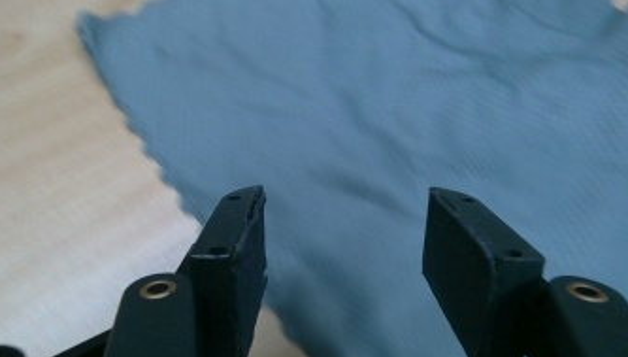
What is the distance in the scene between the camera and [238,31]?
0.18 meters

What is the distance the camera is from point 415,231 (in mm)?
142

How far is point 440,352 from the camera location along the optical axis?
12.2cm

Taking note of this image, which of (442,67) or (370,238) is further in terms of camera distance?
(442,67)

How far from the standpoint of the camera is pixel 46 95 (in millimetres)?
156

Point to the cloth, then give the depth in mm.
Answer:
[432,91], 176 mm

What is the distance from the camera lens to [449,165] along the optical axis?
0.516 feet

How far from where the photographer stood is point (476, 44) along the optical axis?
0.20 meters

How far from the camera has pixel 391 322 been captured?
0.410ft

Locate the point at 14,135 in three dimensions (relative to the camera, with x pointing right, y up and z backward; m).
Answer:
(-0.108, 0.016, -0.145)

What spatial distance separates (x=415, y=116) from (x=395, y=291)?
7.4 centimetres

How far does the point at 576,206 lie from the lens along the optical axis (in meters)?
0.15

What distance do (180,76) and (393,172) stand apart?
3.69 inches

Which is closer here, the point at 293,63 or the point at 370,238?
the point at 370,238

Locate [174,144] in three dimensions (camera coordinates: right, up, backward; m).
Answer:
(-0.051, 0.012, -0.150)

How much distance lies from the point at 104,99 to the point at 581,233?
7.28 inches

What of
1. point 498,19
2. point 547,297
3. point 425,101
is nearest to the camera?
point 547,297
